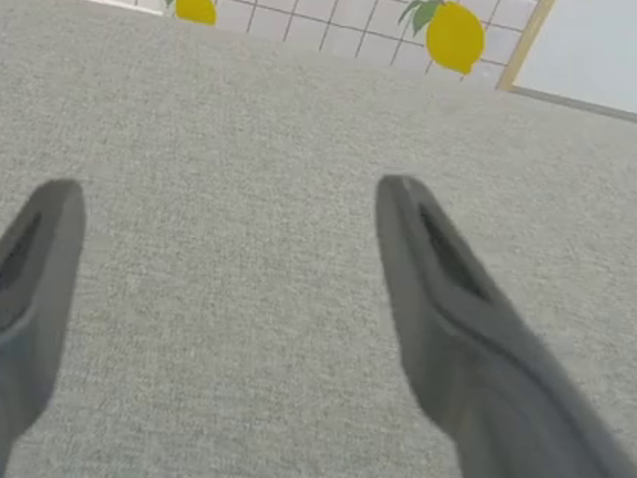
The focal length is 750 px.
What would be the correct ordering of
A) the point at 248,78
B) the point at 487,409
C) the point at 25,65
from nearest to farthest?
the point at 487,409 → the point at 25,65 → the point at 248,78

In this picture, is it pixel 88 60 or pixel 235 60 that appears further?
pixel 235 60

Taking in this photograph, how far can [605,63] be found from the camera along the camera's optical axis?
1.170 m

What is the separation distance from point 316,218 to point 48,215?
0.664 ft

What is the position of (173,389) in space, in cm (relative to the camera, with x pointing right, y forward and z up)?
(-4.1, 21.5, -4.2)

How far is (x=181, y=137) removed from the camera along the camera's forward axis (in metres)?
0.306

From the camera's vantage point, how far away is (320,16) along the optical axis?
927mm

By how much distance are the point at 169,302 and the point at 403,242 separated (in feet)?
0.502

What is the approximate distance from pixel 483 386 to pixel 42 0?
14.93 inches

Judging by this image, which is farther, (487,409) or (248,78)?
(248,78)

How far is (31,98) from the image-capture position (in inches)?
11.62

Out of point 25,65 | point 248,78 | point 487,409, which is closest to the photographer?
point 487,409

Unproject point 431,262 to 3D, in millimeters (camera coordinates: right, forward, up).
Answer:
(13, 92, -2)

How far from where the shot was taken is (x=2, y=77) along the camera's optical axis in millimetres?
302

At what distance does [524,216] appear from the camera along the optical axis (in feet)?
1.122

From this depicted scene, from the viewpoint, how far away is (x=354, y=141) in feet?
1.148

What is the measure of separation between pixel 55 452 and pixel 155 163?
129mm

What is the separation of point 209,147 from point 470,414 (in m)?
0.240

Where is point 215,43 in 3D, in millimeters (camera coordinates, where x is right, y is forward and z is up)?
(-56, 399, 108)

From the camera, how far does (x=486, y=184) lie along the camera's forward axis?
355 mm

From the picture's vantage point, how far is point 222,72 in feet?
1.211

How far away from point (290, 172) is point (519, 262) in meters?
0.097
